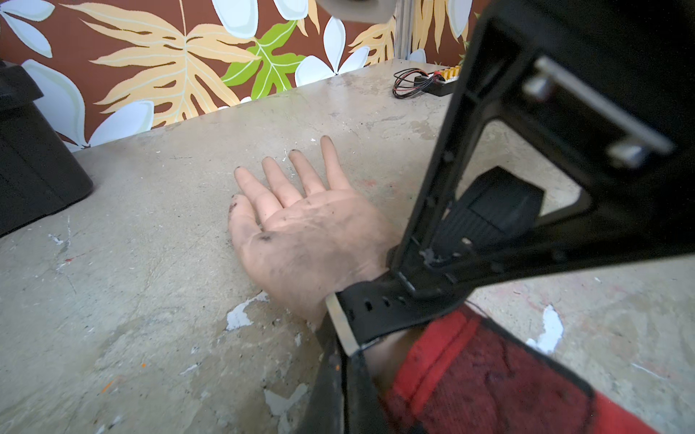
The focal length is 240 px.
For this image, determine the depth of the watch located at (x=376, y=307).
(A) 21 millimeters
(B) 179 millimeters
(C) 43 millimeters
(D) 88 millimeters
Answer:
(D)
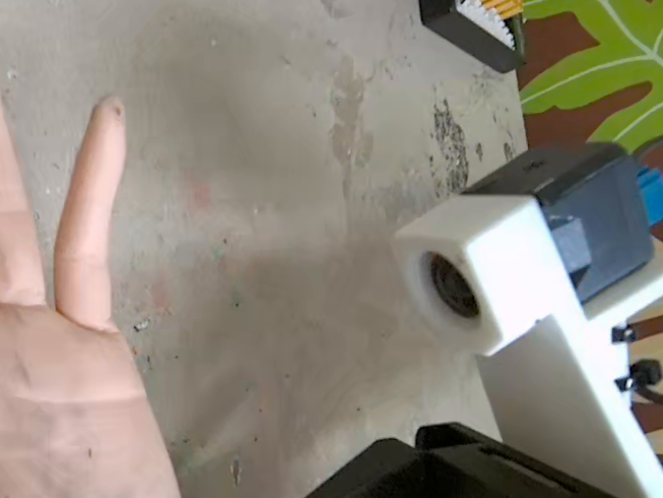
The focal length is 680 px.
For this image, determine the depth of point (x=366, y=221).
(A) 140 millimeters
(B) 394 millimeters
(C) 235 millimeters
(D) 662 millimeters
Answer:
(B)
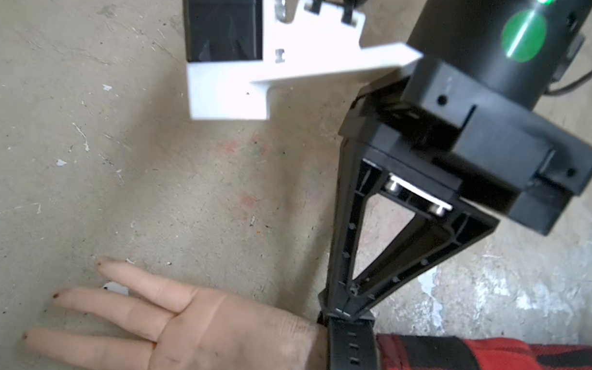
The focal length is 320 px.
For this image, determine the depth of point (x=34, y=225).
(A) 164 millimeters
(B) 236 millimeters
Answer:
(B)
